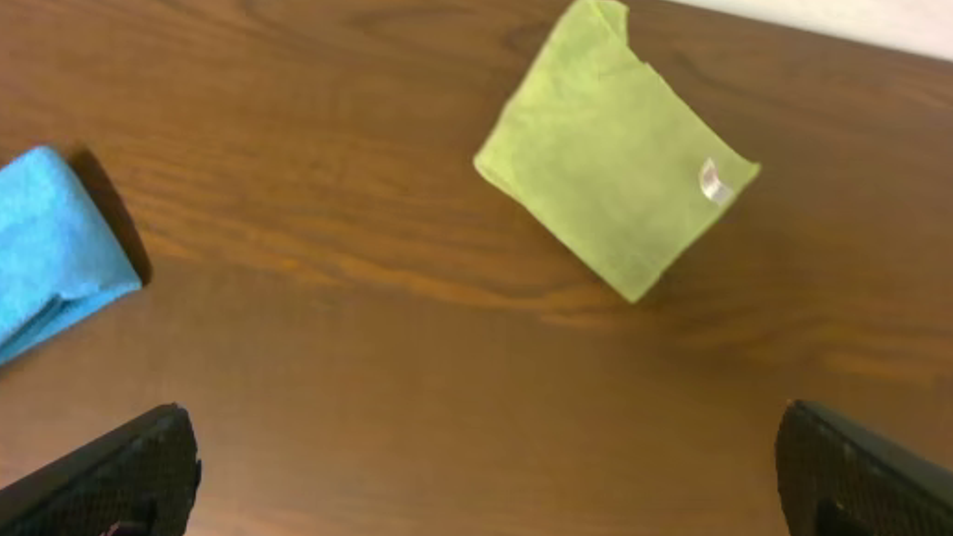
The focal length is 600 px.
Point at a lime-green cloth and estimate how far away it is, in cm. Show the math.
Location: (599, 154)
Edge pixels: (530, 71), (708, 227)
Apparent span = √((708 - 530)² + (227 - 71)²) = 237 px
Real span ≈ 19.9 cm
Depth = focal length · real span / apparent span = 600 · 19.9 / 237 = 50.4 cm
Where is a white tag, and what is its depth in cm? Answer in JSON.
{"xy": [717, 193], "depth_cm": 50.8}
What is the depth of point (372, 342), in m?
0.43
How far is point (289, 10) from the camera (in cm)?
53.3
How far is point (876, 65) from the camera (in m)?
0.60
